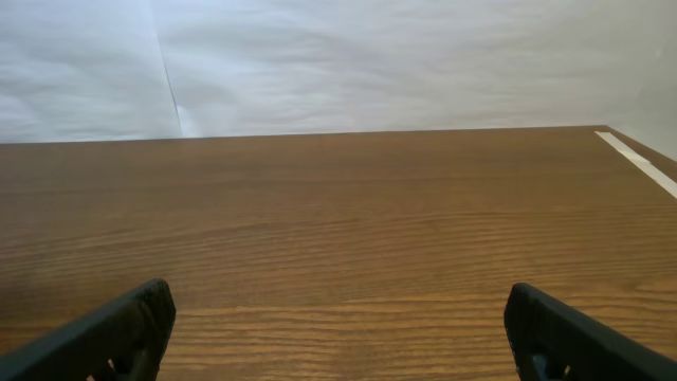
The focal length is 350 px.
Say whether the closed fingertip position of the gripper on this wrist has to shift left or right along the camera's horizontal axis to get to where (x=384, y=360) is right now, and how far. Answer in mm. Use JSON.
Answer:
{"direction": "right", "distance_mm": 34}

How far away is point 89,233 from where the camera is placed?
0.393 metres

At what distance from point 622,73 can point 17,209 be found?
0.934m

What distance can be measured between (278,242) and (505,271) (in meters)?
0.234

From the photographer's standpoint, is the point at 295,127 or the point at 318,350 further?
the point at 295,127

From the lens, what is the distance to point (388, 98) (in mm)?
595

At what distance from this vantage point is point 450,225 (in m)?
0.399

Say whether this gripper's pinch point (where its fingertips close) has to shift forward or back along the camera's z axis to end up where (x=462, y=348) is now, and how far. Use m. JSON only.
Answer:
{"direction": "forward", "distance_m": 0.173}

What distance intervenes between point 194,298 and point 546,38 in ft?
2.052

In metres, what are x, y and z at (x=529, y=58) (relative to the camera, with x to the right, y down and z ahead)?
(0.315, -0.224, 0.566)

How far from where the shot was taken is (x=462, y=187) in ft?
1.529

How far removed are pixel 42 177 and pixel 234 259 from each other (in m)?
0.369

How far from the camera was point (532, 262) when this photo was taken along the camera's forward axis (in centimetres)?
34.8

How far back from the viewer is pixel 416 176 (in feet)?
1.622

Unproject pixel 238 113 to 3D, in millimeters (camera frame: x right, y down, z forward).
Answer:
(-174, -140, 597)

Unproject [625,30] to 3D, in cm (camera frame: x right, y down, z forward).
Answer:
(45.8, -26.3, 54.8)

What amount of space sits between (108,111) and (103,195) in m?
0.203

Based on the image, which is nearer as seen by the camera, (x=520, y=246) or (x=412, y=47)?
(x=520, y=246)

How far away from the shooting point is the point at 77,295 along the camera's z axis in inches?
12.47

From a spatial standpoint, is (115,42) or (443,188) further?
(115,42)

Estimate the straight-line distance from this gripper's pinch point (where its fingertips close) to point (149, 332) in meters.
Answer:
0.051

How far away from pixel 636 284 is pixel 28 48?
2.755 ft

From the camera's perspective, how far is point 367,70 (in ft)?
1.859

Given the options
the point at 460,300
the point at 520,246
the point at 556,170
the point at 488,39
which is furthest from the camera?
the point at 488,39

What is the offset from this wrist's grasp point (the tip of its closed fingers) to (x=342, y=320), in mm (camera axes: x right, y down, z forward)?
(2, 78, 196)

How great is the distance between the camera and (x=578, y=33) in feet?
1.796

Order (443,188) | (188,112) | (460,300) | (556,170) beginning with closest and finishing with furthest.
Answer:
(460,300), (443,188), (556,170), (188,112)
